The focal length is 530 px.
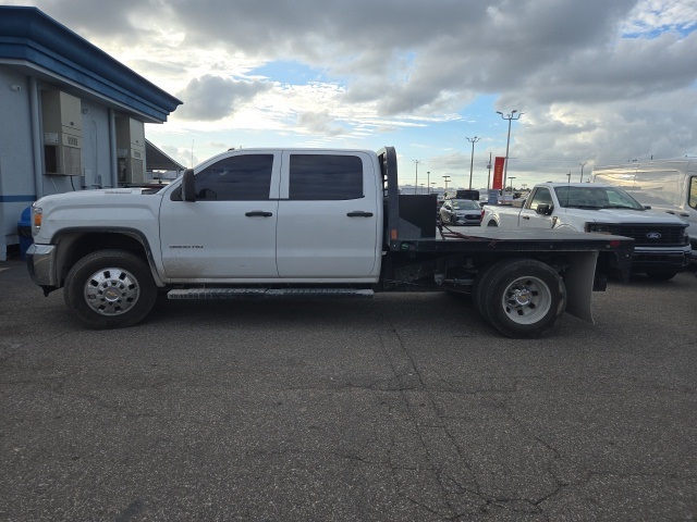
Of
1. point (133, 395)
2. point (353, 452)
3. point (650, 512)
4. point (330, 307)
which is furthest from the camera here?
point (330, 307)

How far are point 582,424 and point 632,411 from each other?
1.80 ft

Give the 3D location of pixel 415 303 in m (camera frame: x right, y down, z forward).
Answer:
(0.97, 0.62, 7.71)

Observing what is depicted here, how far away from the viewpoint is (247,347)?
5.47m

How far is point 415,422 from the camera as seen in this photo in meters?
3.81

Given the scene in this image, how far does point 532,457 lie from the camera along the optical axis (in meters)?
3.36

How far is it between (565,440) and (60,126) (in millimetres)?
12597

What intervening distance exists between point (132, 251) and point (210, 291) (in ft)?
3.82

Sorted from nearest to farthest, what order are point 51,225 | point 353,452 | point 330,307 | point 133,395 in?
point 353,452
point 133,395
point 51,225
point 330,307

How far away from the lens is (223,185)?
19.9 feet

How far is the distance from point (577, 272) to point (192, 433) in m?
4.82

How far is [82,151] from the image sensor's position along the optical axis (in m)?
13.3

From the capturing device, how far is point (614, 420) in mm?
3912

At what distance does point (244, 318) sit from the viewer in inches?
262

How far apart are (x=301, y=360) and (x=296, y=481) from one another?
6.80ft

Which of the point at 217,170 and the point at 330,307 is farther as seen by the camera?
the point at 330,307

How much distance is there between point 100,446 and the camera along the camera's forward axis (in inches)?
134

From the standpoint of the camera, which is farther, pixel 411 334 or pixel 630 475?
pixel 411 334

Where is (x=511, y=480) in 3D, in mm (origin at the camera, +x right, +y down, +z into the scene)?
(948, 1278, 3100)

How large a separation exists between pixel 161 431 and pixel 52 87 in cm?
1184

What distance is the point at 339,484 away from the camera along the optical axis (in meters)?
3.02

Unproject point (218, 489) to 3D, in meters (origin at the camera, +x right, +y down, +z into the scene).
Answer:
(-0.72, 1.27, 2.95)

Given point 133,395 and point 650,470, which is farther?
point 133,395
